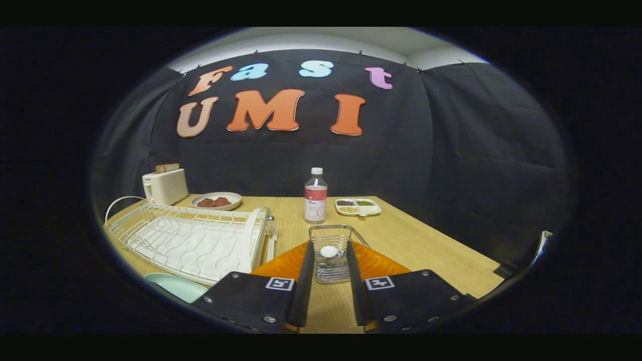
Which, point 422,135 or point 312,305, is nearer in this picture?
point 312,305

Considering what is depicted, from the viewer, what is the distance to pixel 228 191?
0.662 meters

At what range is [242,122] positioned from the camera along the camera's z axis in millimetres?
603

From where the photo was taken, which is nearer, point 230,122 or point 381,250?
point 381,250

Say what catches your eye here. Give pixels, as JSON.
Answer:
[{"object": "white spoon", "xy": [329, 251]}]

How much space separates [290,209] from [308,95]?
1.854ft

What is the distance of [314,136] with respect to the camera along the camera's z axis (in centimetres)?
67.2

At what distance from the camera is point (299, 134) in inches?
25.97

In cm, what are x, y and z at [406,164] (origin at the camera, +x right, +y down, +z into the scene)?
(41.9, -13.5, 76.6)

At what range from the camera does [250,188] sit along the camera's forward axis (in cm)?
67.6

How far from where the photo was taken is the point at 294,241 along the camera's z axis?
347mm

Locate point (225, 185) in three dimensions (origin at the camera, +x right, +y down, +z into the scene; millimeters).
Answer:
(-448, -10, 654)

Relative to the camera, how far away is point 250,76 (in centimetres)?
55.2

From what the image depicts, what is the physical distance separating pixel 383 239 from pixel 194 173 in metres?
0.841

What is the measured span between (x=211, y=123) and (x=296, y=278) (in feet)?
2.672

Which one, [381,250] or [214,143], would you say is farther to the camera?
[214,143]

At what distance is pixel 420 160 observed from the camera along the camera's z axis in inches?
30.41

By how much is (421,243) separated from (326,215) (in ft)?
0.969
